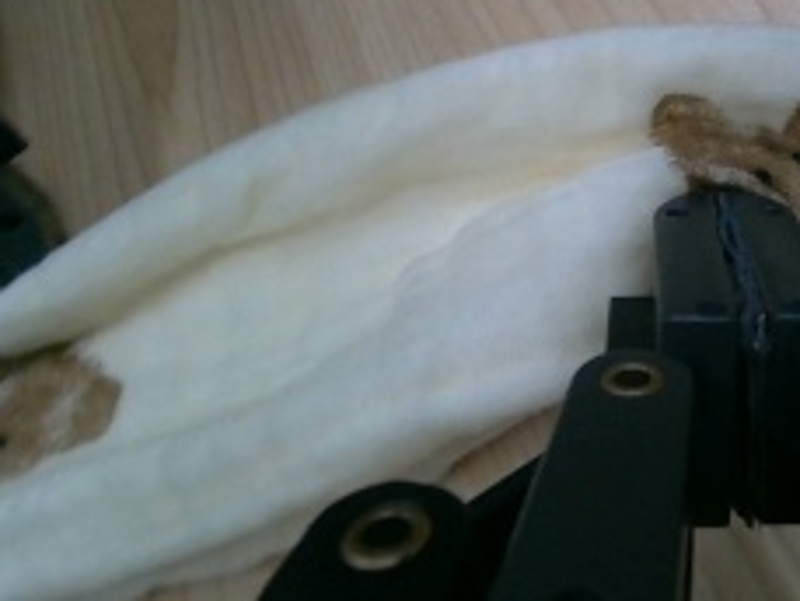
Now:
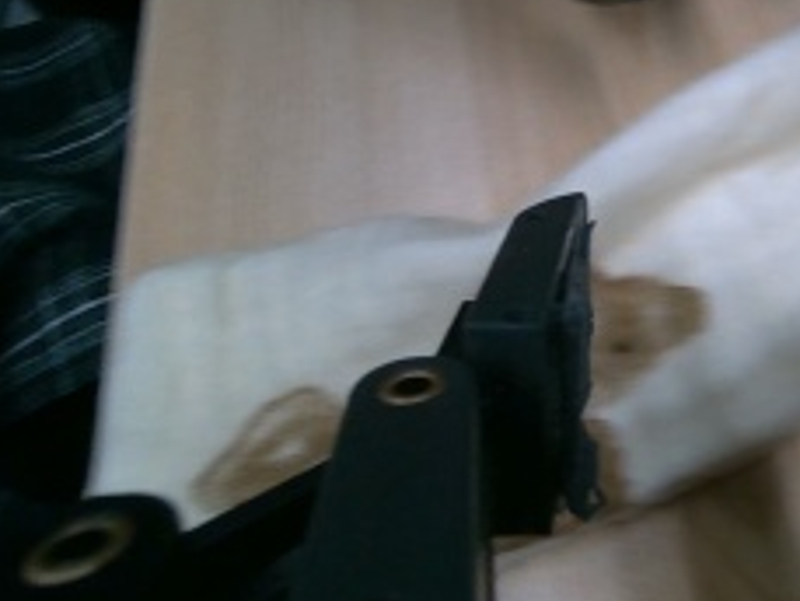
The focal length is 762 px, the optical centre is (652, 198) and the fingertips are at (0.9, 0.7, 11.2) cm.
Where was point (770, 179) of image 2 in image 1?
[282, 269]
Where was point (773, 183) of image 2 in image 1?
[284, 273]
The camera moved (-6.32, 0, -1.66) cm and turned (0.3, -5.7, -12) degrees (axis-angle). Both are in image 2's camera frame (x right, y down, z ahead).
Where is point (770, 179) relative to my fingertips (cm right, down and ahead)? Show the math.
In image 1: (282, 269)
Lens distortion: small
With the camera's turn undone = (282, 269) rotated by (-0.3, 5.7, 12) degrees = (364, 202)
Disparity in x = 364 - 770 = -406 px
Pixels from centre = 364 - 652 = -288 px
Depth = (focal length * move right - pixels from centre * move ahead) / disparity = (762 * (-6.32) - (-288) * (-1.66)) / (-406) = (-4815.84 - 478.08) / (-406) = -5293.92 / (-406) = 13.0 cm
Right of the camera = (x - centre x) * depth / focal length = (770 - 652) * 13.0 / 762 = 2.0 cm
Down from the camera = (y - centre y) * depth / focal length = (179 - 198) * 13.0 / 762 = -0.3 cm
Offset = (right, down, depth) - fingertips = (2.0, -0.3, 13.0) - (0.9, 0.7, 11.2) = (1.1, -1.0, 1.8) cm
Between the fingers? no
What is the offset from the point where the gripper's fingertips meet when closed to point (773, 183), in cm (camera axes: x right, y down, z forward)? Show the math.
In image 1: (284, 273)
Lens distortion: small
With the camera's turn undone = (284, 273) rotated by (-0.3, 5.7, 12) degrees = (365, 207)
Disparity in x = 365 - 773 = -408 px
Pixels from centre = 365 - 652 = -287 px
Depth = (focal length * move right - pixels from centre * move ahead) / disparity = (762 * (-6.32) - (-287) * (-1.66)) / (-408) = (-4815.84 - 476.42) / (-408) = -5292.26 / (-408) = 13.0 cm
Right of the camera = (x - centre x) * depth / focal length = (773 - 652) * 13.0 / 762 = 2.1 cm
Down from the camera = (y - centre y) * depth / focal length = (183 - 198) * 13.0 / 762 = -0.3 cm
Offset = (right, down, depth) - fingertips = (2.1, -0.3, 13.0) - (0.9, 0.7, 11.2) = (1.2, -1.0, 1.8) cm
Between the fingers? no
